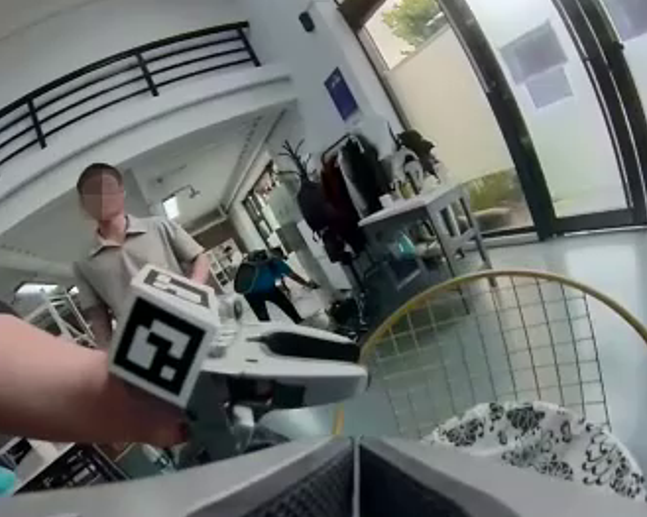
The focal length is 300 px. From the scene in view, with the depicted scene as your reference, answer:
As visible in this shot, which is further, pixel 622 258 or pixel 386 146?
pixel 386 146

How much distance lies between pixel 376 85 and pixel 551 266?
2147 millimetres

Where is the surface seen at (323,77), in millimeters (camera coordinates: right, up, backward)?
(-24, 1830, -2813)

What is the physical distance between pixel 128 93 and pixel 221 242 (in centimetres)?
333.3

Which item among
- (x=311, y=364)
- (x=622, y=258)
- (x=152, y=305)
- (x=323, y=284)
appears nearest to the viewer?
(x=152, y=305)

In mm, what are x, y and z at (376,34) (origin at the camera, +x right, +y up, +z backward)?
(459, 2143, -2485)

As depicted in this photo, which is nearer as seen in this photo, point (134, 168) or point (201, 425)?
point (201, 425)

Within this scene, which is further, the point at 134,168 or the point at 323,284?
the point at 323,284

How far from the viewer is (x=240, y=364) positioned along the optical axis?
210 mm

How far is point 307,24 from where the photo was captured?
2.585 metres

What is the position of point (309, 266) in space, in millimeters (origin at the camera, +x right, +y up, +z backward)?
(-185, -103, -3992)

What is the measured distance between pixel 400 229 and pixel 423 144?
0.749 metres

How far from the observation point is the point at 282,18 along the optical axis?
283.4 centimetres

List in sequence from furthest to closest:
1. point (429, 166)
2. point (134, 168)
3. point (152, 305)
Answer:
point (134, 168) → point (429, 166) → point (152, 305)

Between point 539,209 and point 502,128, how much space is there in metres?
0.681

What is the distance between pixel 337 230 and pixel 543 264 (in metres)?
1.751

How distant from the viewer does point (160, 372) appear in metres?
0.179

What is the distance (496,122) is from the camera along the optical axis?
2022 mm

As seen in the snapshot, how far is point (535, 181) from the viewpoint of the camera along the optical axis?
192.7 cm

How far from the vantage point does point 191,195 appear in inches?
173.41

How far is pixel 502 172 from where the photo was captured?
2176 millimetres

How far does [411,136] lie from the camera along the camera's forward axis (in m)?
2.209

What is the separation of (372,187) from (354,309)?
111.1 cm
